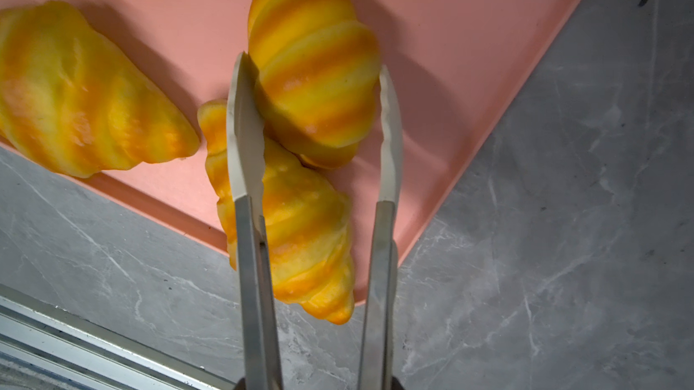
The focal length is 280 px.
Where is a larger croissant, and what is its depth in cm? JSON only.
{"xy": [315, 56], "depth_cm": 12.3}
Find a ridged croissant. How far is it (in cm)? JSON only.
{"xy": [23, 63], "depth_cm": 12.9}
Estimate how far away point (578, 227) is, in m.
0.204
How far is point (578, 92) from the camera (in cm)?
17.3
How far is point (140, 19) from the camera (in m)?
0.161
